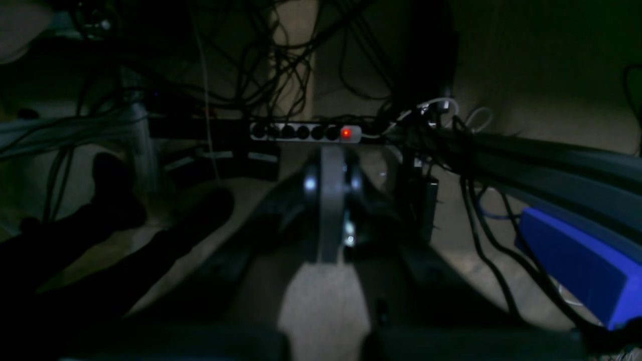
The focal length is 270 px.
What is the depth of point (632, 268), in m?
0.17
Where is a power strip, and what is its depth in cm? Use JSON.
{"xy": [306, 132], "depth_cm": 76.2}
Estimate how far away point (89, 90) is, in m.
0.83
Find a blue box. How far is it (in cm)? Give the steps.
Location: (577, 266)
Edges: (566, 288), (597, 238)
Apparent size = sqrt((597 - 566)**2 + (288 - 238)**2) = 59 px
Physical size ~ 4.3 cm
Depth = focal length * physical size / apparent size = 270 * 4.3 / 59 = 19.7 cm
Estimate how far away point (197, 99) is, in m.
0.80
